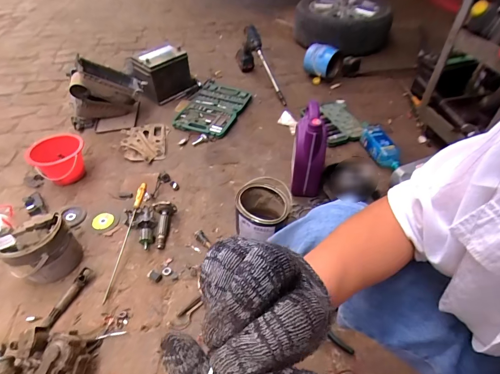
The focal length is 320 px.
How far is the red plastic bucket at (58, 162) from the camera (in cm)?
112.0
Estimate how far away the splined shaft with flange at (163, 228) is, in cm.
99.3
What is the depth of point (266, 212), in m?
0.883
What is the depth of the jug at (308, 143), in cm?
105.0
